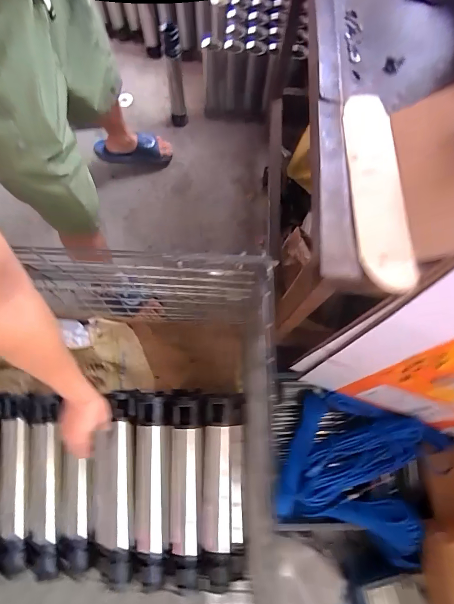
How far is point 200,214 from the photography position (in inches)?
49.95

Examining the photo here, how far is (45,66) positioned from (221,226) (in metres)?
0.794

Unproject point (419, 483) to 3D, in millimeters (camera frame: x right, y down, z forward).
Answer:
(593, 560, 1009)

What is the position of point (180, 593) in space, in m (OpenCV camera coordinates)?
(-0.092, 0.573, 0.644)

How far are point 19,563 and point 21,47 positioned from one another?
0.951m

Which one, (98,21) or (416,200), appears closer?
(416,200)

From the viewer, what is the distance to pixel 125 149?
51.07 inches

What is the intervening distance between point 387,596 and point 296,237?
101.0 centimetres

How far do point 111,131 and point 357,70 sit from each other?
2.827 feet

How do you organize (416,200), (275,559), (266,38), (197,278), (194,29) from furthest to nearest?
(194,29) > (266,38) > (275,559) > (197,278) > (416,200)

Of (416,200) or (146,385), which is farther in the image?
(146,385)

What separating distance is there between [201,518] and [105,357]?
47.7 centimetres

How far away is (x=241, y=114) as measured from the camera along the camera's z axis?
1386 mm

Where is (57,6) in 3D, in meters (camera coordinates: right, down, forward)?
(-0.265, -0.462, 0.513)

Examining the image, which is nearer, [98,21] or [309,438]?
[98,21]

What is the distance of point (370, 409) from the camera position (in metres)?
0.912

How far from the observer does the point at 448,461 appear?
0.914 metres

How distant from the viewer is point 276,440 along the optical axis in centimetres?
94.2

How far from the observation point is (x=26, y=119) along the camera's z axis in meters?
0.484

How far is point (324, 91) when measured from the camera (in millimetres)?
532

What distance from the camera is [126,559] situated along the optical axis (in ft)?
2.086

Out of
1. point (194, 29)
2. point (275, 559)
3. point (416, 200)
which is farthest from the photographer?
point (194, 29)

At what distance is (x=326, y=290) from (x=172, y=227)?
33.65 inches
